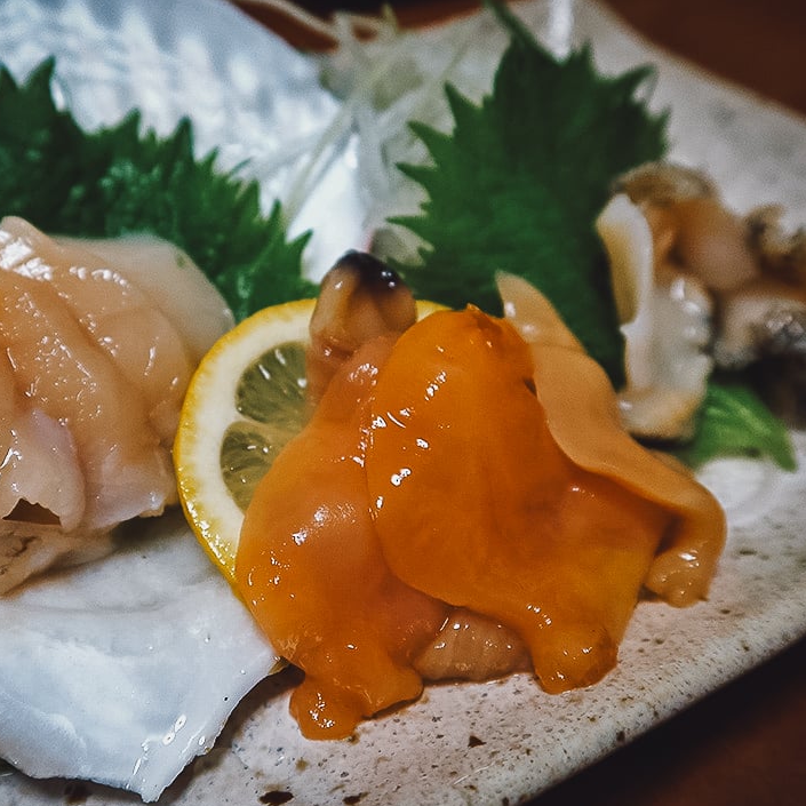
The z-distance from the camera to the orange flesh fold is 12.9 cm.
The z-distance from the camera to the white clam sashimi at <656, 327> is 17.1 cm.
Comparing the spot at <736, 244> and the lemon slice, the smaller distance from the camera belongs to the lemon slice.
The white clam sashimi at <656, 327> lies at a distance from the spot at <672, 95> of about 9.4 cm.
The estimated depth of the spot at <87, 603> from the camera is 14.1 cm.
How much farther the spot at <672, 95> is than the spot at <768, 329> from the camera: 7.0 cm.
